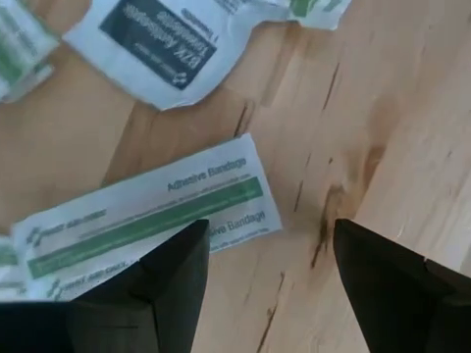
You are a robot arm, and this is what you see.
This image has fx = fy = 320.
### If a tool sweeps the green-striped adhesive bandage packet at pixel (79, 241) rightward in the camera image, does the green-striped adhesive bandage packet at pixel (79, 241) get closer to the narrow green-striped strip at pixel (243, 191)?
yes

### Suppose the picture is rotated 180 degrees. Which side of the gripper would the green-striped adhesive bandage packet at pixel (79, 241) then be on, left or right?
right

